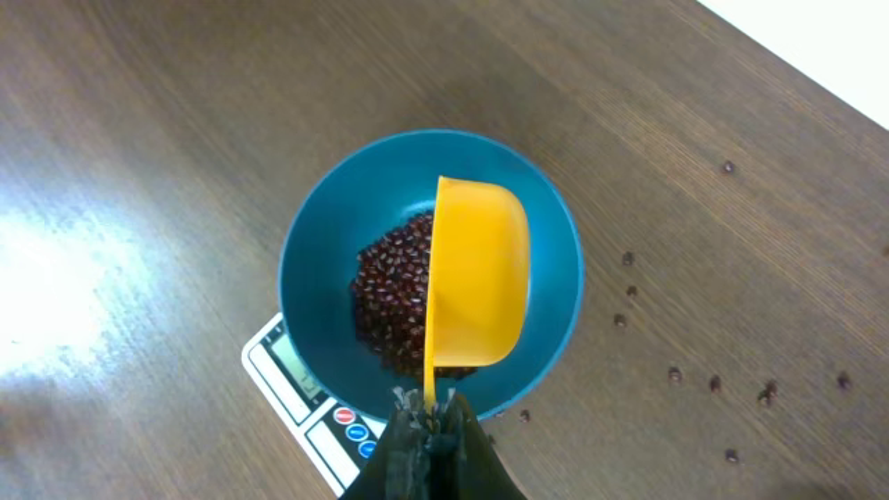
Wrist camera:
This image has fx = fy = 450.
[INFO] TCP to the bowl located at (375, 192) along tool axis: 215 millimetres
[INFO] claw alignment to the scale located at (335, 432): Left by 74 millimetres; down by 174 millimetres
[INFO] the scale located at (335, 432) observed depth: 311 millimetres
